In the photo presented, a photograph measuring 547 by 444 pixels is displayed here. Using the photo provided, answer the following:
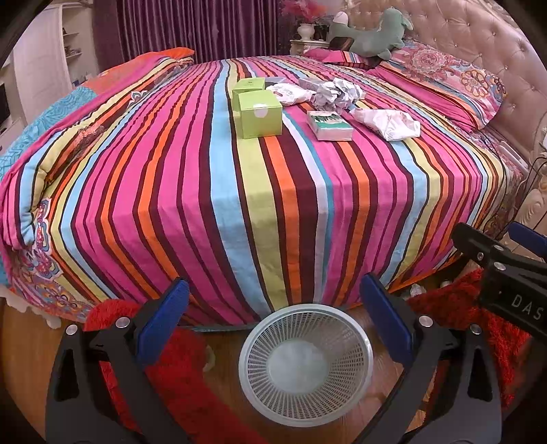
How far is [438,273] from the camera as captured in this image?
1.964 ft

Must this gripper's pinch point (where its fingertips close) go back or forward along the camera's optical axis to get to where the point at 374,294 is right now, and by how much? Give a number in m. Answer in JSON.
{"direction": "back", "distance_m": 0.042}

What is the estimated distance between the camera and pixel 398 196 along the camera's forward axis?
24.9cm

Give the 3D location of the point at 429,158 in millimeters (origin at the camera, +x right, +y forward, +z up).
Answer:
(268, 275, 109)

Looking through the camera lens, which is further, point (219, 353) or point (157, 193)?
point (219, 353)

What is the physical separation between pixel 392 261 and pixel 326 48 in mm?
1613

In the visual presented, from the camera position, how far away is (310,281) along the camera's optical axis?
0.326 m

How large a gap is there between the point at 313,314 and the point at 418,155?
0.360m

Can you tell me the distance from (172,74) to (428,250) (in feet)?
4.202

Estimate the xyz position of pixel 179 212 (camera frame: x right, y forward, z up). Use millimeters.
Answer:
(-106, 222, 11)

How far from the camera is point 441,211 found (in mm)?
285

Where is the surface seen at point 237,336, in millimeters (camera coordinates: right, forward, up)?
(-105, 548, -341)

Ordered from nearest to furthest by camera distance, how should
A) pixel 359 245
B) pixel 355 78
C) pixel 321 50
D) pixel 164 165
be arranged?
pixel 164 165 < pixel 359 245 < pixel 355 78 < pixel 321 50

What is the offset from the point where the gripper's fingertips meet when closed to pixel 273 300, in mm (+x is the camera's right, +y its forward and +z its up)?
(1, 215, -101)

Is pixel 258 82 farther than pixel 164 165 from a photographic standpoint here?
Yes

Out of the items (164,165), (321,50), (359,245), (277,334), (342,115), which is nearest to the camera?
(164,165)

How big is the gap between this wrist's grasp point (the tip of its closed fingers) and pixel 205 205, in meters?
0.130

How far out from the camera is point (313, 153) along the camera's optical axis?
0.260m

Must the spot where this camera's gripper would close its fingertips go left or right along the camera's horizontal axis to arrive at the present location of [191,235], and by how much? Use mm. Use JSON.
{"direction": "left", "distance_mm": 94}

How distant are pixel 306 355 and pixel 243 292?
359mm

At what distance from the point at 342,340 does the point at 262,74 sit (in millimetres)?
837

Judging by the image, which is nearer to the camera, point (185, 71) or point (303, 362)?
point (303, 362)

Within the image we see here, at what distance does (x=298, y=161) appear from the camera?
25.2 cm

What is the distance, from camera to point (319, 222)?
0.824 feet

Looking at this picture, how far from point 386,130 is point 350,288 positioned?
30.0 centimetres

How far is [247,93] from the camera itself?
29.3cm

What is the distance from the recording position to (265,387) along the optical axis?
0.366m
